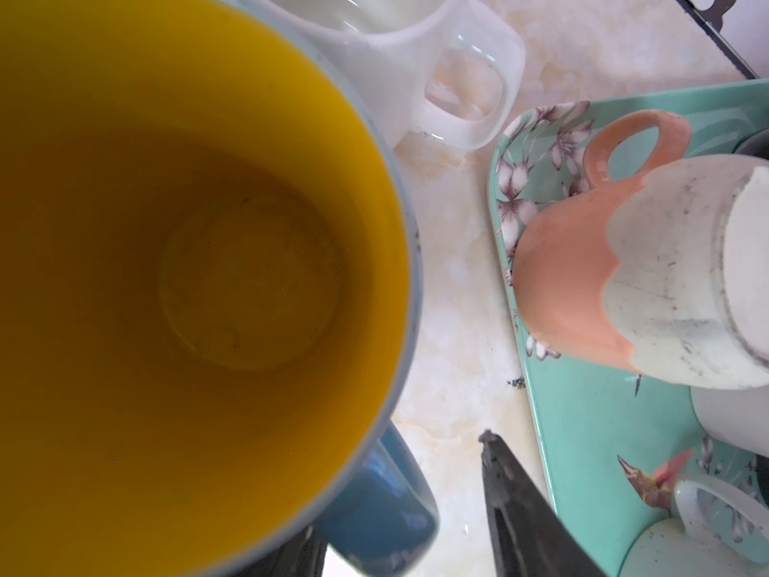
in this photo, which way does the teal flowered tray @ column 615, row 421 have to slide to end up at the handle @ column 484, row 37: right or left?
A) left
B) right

A

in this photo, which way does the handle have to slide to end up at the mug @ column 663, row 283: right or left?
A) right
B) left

A

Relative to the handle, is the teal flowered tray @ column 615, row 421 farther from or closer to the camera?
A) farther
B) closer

A

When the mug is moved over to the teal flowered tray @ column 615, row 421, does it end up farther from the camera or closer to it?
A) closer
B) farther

B

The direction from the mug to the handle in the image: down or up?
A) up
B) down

A

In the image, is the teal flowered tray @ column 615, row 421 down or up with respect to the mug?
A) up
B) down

B

